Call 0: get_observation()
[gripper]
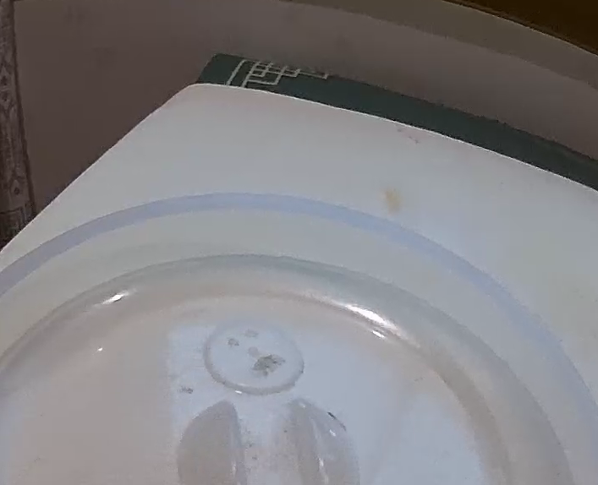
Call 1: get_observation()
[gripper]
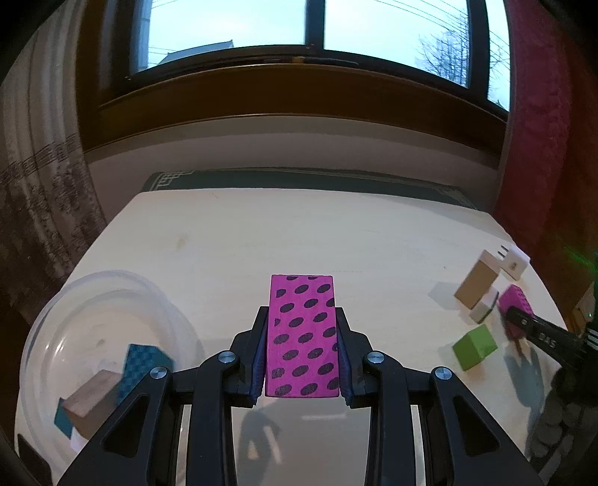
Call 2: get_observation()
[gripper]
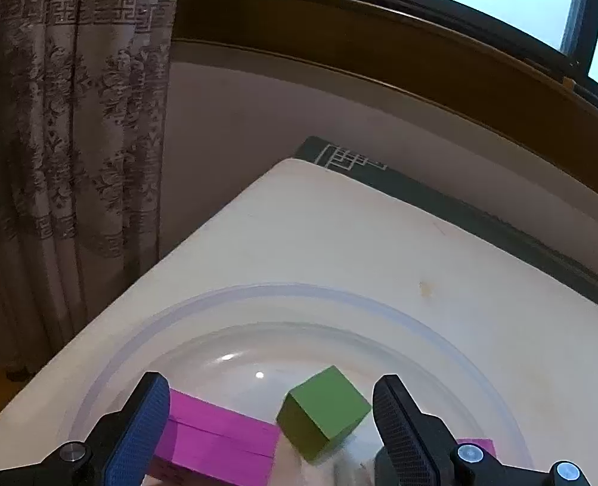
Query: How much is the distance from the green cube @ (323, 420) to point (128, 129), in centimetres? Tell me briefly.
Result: ~52.5 cm
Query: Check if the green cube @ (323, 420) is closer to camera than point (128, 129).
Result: Yes.
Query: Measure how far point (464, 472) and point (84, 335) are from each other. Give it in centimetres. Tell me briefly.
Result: About 19.5 cm apart.
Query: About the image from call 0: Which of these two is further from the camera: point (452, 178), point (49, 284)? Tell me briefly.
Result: Farther: point (452, 178)
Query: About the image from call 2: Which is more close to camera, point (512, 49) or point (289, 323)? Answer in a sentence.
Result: Point (289, 323) sits closer.
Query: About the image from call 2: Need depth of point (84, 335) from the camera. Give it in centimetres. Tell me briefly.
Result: Somewhere near 17.7 cm.
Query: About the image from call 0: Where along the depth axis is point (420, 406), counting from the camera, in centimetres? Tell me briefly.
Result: Around 18.6 cm.
